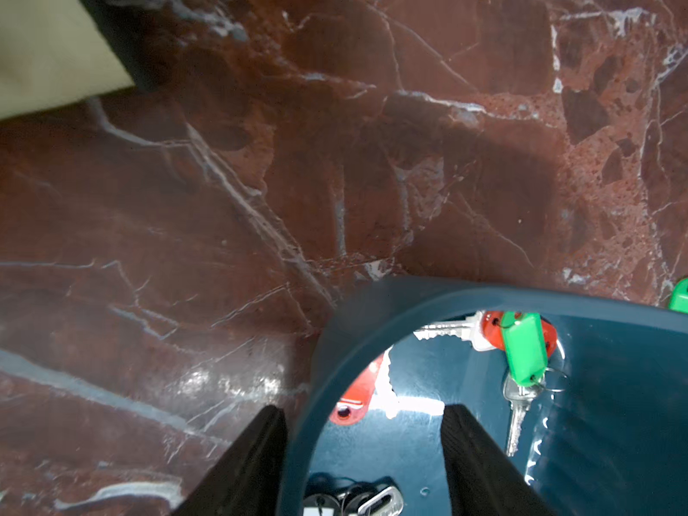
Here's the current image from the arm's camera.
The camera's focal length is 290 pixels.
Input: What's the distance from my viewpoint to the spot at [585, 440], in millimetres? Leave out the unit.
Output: 139
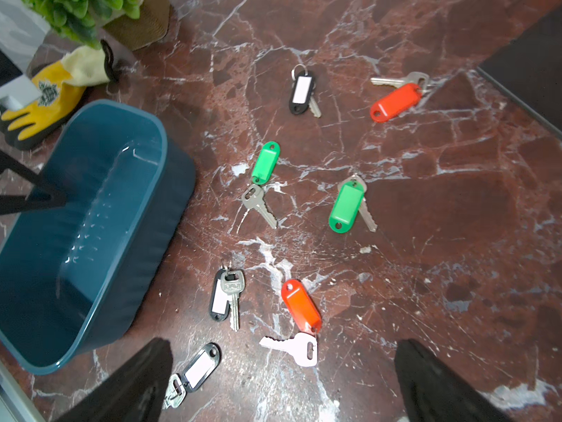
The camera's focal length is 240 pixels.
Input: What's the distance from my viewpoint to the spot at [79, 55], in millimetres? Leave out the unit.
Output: 373
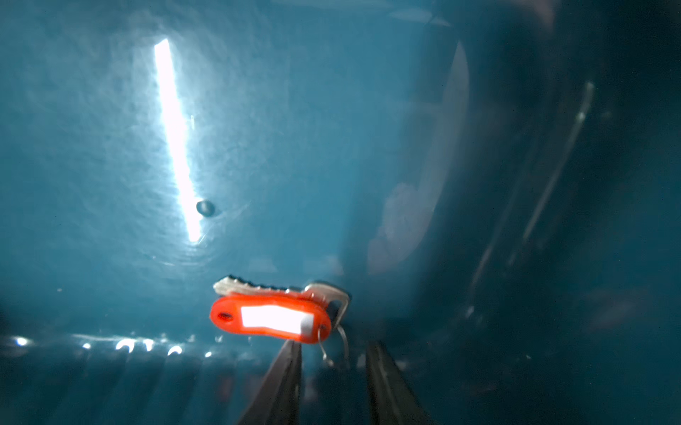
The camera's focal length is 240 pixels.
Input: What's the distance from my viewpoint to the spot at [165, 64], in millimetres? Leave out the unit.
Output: 61
